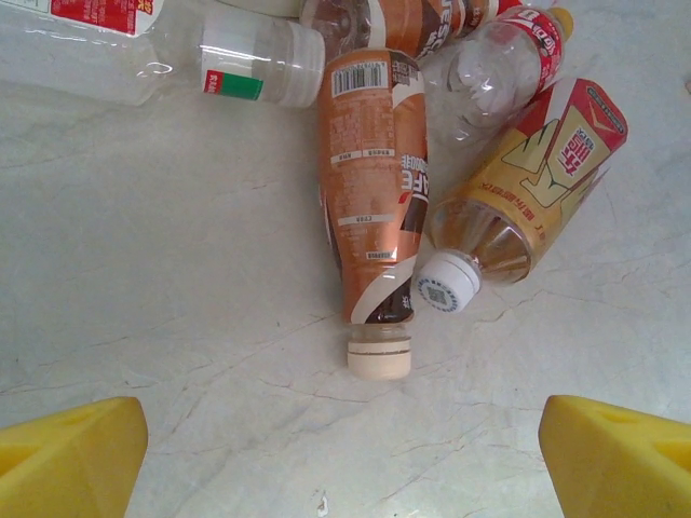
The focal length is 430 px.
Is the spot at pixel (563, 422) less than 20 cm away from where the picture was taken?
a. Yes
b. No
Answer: a
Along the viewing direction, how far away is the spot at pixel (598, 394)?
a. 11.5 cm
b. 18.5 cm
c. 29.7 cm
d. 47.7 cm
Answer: c
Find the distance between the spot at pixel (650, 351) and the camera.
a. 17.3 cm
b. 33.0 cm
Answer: b
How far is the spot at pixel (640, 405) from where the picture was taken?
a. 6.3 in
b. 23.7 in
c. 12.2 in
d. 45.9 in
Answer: c
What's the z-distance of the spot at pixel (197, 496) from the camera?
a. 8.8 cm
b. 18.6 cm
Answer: b
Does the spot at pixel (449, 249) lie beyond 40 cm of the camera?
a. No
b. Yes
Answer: a
